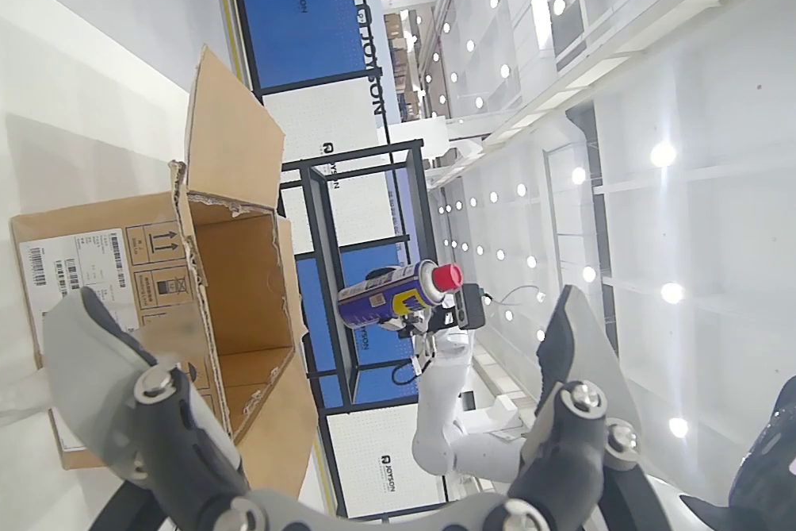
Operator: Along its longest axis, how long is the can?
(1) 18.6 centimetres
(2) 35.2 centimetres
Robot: (1)
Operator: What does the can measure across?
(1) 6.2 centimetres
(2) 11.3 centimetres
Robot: (1)
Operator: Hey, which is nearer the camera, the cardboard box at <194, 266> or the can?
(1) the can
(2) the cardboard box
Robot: (2)
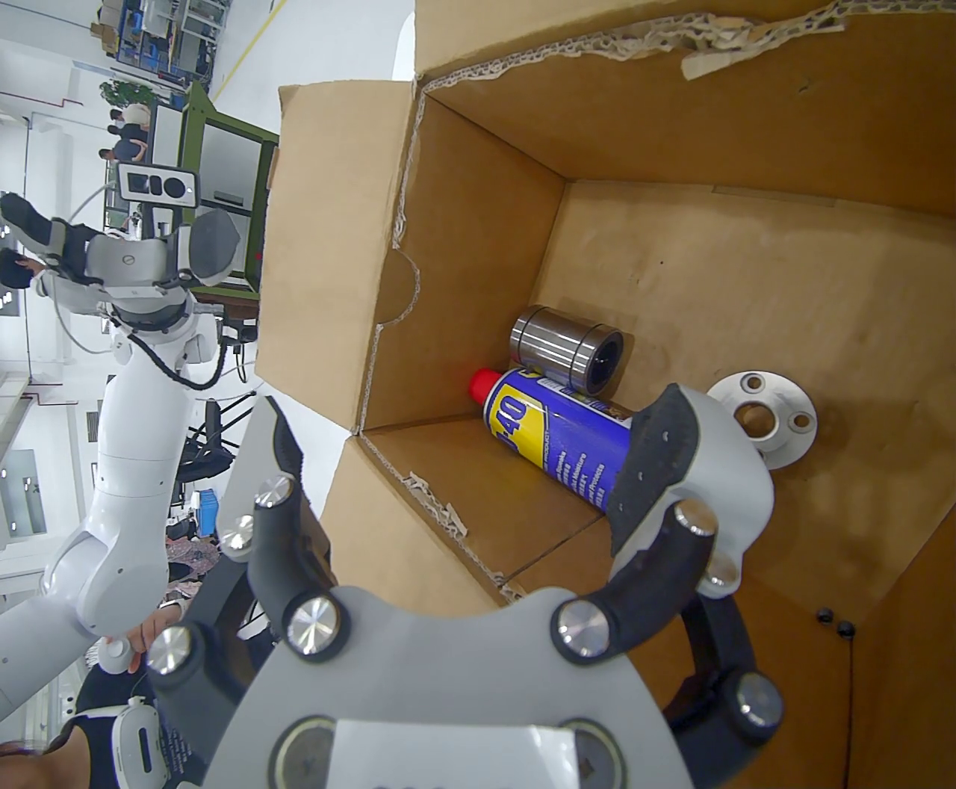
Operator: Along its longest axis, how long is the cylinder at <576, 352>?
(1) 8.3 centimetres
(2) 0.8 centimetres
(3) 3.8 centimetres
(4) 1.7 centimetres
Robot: (1)
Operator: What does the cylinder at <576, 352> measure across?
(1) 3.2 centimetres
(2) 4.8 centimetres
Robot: (2)
